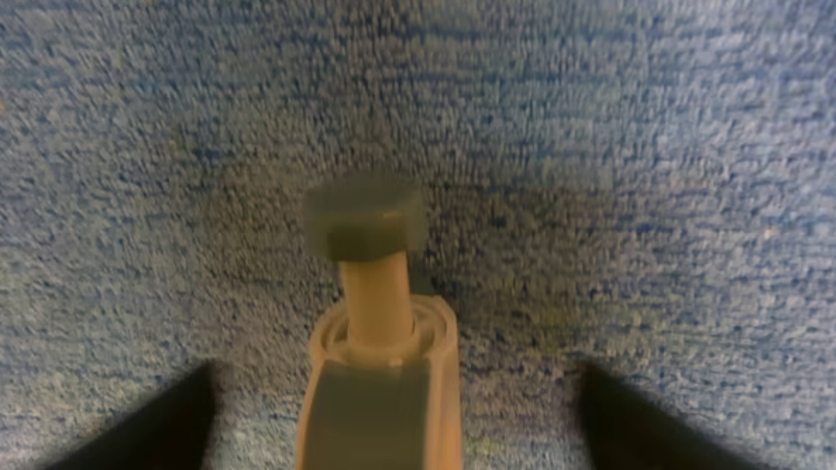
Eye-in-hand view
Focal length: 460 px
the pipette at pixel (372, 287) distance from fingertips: 2.5 cm
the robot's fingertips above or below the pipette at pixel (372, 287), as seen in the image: below
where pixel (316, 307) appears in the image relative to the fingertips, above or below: above
